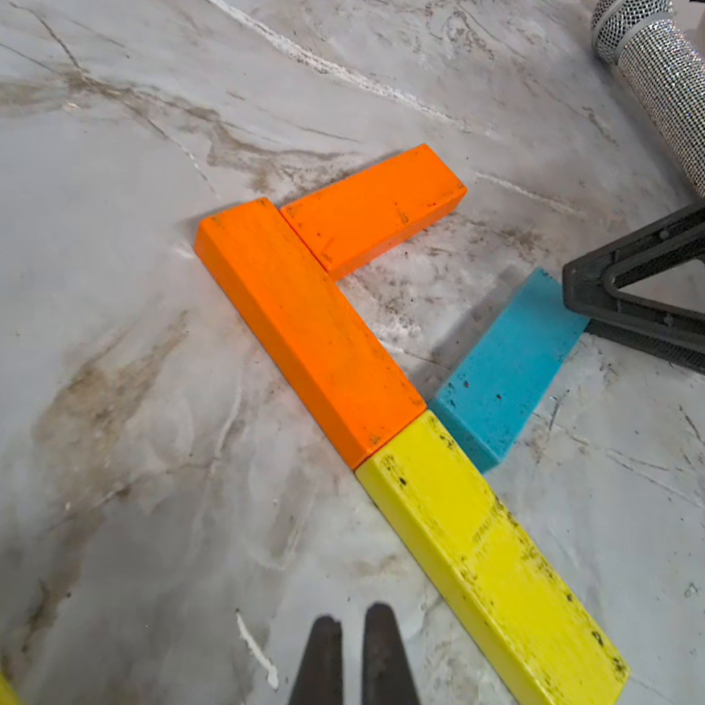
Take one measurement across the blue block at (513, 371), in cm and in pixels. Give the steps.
Actual size ≈ 2.9 cm
Endpoints: (477, 343), (543, 395)
Size in the image = √((543 - 477)² + (395 - 343)²) = 84 px
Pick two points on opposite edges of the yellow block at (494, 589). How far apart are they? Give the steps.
Actual size ≈ 3.1 cm
Endpoints: (458, 617), (542, 555)
Size in the image = √((542 - 458)² + (617 - 555)²) = 104 px
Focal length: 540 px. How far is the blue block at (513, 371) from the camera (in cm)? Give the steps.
Distance from the camera = focal length × actual size / size in the image = 540 × 2.9 / 84 = 18.6 cm
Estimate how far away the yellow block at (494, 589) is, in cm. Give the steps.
Distance from the camera = focal length × actual size / size in the image = 540 × 3.1 / 104 = 16.1 cm
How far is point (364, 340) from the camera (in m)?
0.176
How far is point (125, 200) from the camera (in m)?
0.187
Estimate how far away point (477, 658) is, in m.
0.154
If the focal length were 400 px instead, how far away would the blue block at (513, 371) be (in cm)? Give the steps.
Distance from the camera = focal length × actual size / size in the image = 400 × 2.9 / 84 = 13.8 cm
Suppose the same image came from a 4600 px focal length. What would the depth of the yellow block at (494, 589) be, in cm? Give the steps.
Distance from the camera = focal length × actual size / size in the image = 4600 × 3.1 / 104 = 137.1 cm
